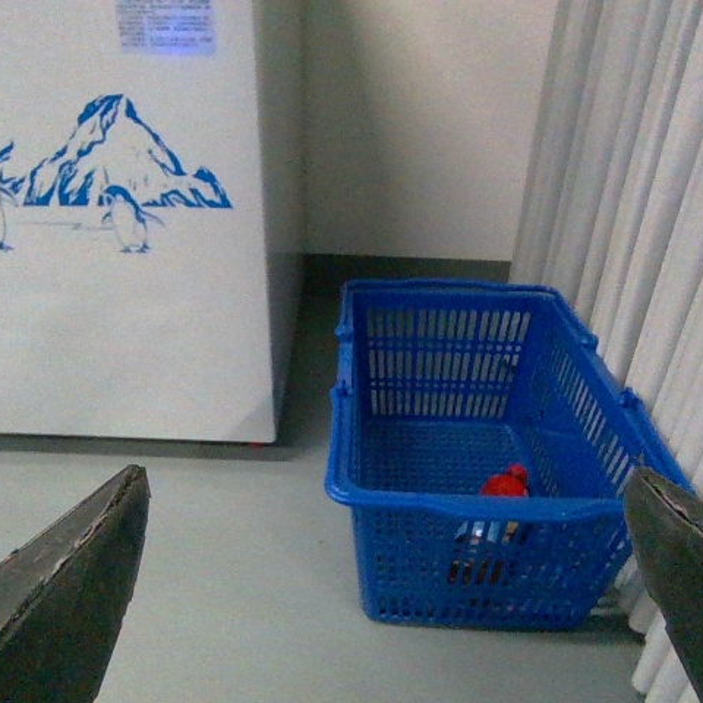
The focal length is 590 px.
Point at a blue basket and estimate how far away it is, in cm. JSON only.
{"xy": [422, 579], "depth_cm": 63.9}
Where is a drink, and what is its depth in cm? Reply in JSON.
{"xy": [506, 481], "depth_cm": 79.9}
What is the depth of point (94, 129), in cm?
64.3
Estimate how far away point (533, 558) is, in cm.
60.3
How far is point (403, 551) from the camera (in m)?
0.614
